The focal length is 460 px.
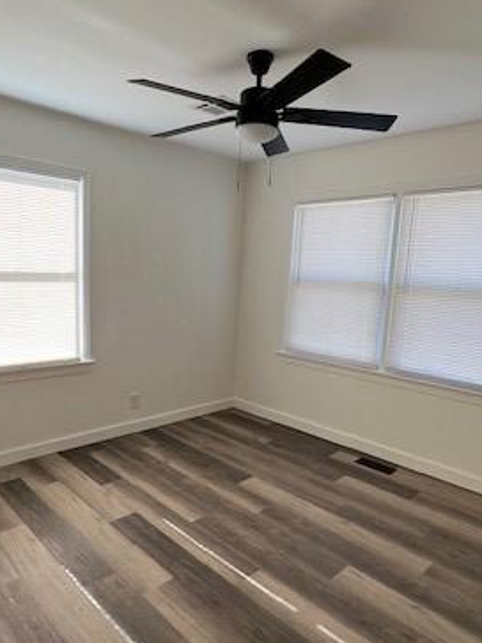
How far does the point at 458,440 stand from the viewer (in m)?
3.43

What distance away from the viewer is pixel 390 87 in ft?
9.06

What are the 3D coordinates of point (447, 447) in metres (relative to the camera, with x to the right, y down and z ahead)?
(1.49, 0.93, 3.48)

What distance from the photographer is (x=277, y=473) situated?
3.40m

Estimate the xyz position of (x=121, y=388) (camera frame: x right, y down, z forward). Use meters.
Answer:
(-1.05, 0.59, 3.91)

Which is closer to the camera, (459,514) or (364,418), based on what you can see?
(459,514)

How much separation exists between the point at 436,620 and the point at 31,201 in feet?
11.2

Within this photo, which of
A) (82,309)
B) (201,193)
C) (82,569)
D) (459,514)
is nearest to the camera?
(82,569)

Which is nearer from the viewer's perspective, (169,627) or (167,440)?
(169,627)

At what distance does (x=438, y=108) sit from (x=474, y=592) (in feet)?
9.07

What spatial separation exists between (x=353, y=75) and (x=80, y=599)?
2964 mm

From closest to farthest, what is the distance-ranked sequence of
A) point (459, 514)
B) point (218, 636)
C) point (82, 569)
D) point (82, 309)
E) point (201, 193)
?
point (218, 636), point (82, 569), point (459, 514), point (82, 309), point (201, 193)

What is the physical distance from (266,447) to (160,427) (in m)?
1.01

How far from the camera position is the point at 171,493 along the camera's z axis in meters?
2.98

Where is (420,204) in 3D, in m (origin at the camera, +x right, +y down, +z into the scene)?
(1.31, -0.85, 3.57)

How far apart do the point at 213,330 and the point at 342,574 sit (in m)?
2.72

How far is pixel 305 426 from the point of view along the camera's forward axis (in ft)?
14.0

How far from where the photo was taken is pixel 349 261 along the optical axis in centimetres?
399

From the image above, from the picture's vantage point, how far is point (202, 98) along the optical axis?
2093mm

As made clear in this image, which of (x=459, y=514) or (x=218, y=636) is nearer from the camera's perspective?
(x=218, y=636)

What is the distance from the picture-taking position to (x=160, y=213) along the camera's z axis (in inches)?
157

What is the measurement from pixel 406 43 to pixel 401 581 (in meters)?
2.56

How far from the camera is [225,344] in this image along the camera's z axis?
4.78m
